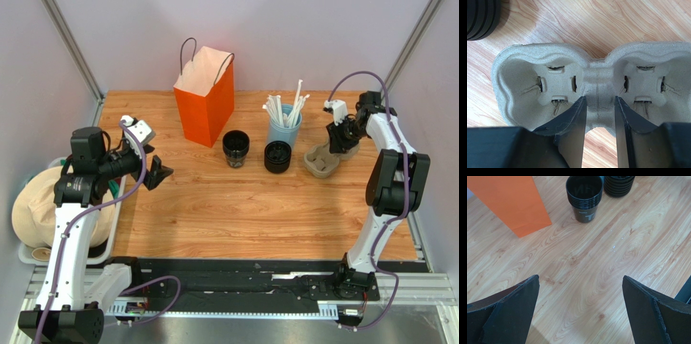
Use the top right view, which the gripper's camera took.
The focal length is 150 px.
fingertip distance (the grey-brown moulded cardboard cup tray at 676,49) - 3 inches
